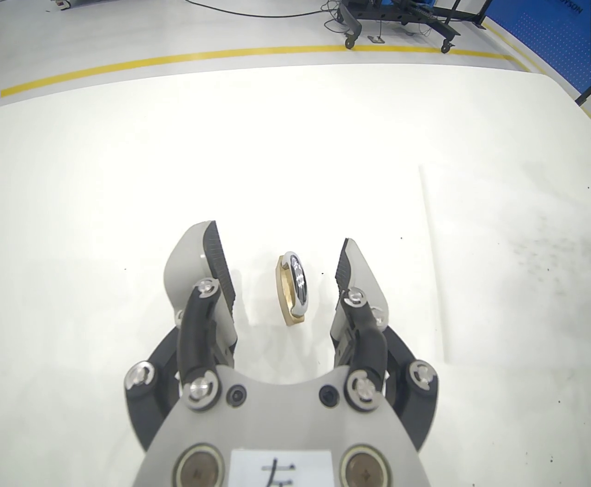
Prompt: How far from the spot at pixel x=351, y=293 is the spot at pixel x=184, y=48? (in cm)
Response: 205.6

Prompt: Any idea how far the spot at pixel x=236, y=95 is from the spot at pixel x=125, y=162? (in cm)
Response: 14.7

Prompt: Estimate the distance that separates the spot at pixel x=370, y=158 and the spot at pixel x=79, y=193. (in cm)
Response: 28.9

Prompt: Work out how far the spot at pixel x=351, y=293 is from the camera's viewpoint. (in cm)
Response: 9.3

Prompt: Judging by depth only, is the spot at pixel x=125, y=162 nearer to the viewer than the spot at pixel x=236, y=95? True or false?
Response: True

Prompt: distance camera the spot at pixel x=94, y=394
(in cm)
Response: 13.7

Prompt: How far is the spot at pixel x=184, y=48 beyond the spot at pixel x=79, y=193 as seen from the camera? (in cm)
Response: 124.4

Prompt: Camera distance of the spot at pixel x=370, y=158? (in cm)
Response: 23.8

